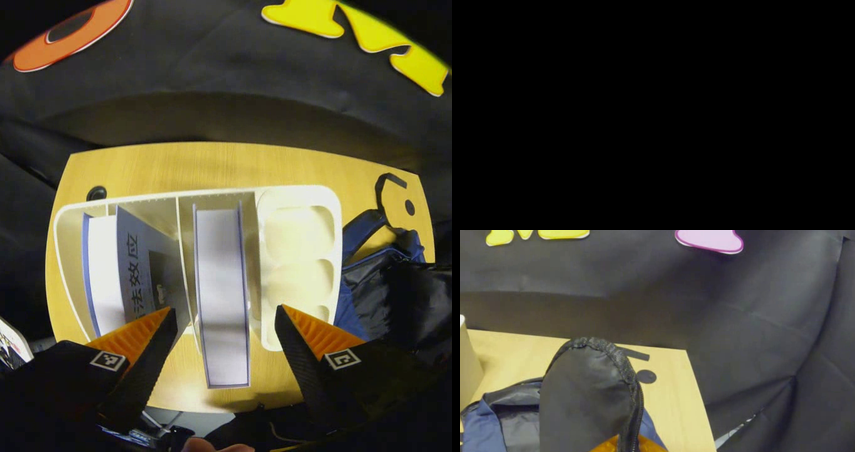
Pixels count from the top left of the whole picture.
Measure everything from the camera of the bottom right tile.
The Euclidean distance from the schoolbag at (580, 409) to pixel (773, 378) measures 28.7 inches.
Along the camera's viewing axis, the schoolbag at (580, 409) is 6.3 inches out.
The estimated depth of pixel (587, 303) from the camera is 22.0 inches.
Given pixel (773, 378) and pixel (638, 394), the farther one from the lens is pixel (773, 378).
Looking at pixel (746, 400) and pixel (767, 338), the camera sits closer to pixel (767, 338).
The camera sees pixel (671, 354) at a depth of 26.4 inches.
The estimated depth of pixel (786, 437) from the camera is 22.1 inches.
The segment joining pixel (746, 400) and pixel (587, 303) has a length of 27.9 inches.
